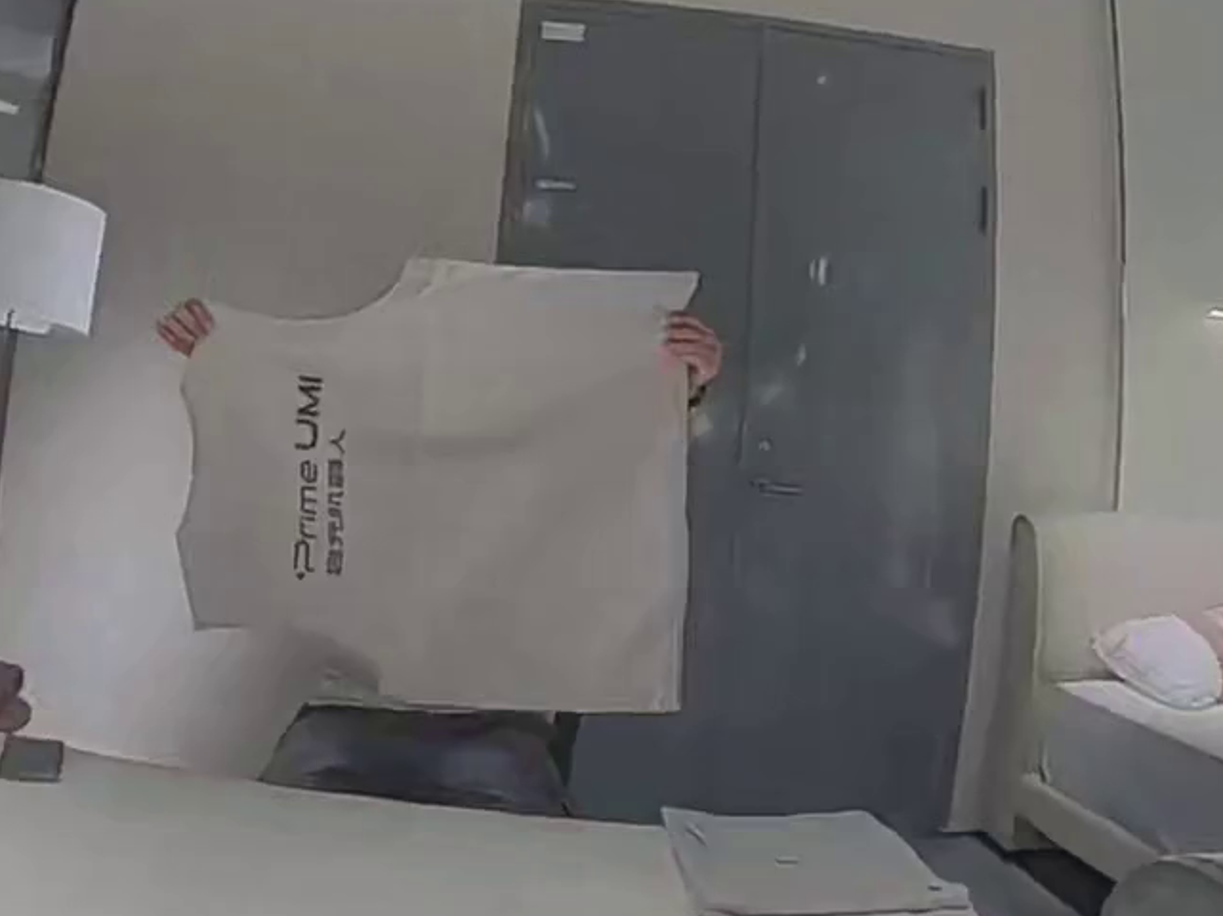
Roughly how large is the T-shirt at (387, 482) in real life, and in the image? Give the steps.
Real size ≈ 64.7 cm
Edges: (193, 478), (685, 490)
Size in pixels = √((685 - 193)² + (490 - 478)²) = 492 px
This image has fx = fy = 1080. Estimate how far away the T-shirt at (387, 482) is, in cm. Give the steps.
Depth = focal length × real size / size in pixels = 1080 × 64.7 / 492 = 142.0 cm
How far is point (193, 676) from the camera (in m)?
2.837
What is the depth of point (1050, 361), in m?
2.966
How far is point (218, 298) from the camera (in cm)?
298.5
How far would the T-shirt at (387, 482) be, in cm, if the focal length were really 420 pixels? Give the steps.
Depth = focal length × real size / size in pixels = 420 × 64.7 / 492 = 55.2 cm
